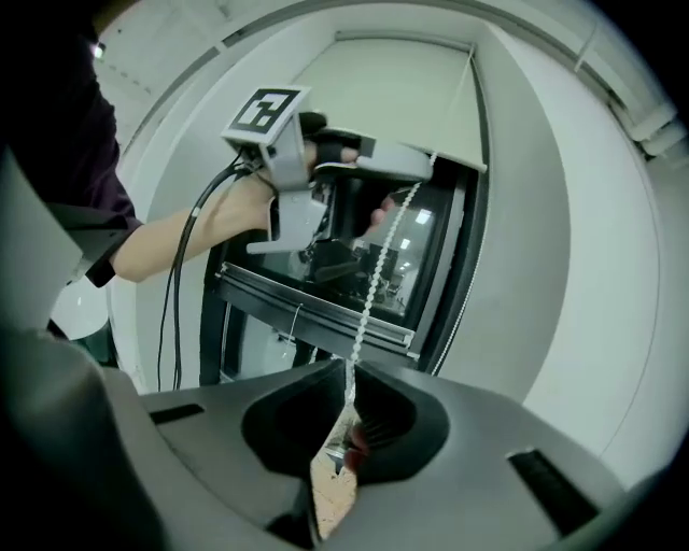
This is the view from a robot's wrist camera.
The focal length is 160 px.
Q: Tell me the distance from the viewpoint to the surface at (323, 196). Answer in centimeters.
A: roughly 15.8 centimeters
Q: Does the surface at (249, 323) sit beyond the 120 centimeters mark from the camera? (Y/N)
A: N
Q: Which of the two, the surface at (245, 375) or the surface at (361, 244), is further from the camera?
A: the surface at (245, 375)
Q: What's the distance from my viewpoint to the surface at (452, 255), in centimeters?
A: roughly 37.1 centimeters
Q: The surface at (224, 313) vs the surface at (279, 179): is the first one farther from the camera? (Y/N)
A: Y
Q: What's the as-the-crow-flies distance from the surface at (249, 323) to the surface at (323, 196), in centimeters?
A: roughly 71.6 centimeters
